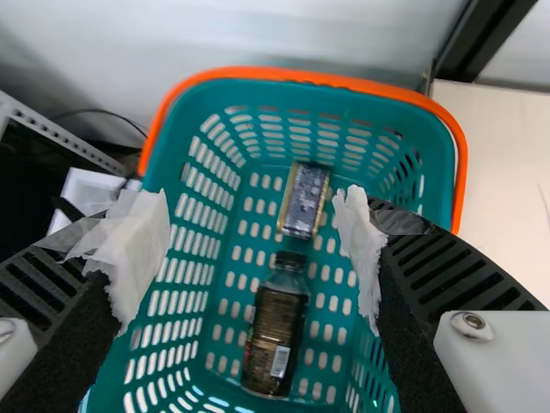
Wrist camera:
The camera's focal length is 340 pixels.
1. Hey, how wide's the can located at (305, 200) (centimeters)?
about 5.1cm
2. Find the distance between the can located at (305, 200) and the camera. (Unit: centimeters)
about 42.9cm
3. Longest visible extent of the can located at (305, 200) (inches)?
about 3.9in
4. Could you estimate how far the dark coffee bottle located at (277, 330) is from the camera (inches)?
about 15.1in
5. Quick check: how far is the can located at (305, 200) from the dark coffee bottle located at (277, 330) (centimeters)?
about 16.0cm
